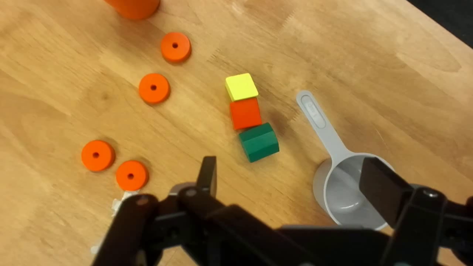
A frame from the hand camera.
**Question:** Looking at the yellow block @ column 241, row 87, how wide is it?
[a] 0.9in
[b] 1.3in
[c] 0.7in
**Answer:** b

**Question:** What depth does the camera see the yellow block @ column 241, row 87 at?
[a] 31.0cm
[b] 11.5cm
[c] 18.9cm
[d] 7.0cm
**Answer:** a

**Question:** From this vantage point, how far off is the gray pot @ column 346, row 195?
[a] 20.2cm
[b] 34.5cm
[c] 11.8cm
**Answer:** b

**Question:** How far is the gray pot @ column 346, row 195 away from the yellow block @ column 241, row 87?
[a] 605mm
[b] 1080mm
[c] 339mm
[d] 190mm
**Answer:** d

